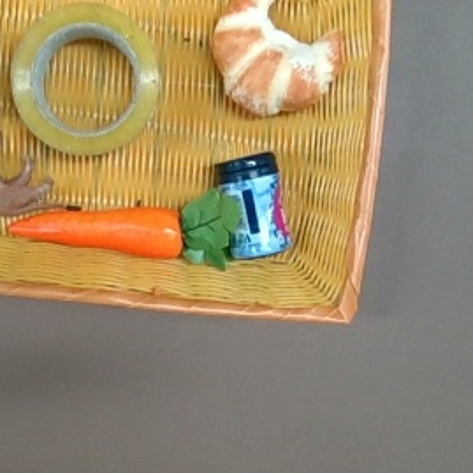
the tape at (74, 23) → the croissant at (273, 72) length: 15.2 cm
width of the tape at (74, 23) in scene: 11.0 cm
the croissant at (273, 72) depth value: 50.5 cm
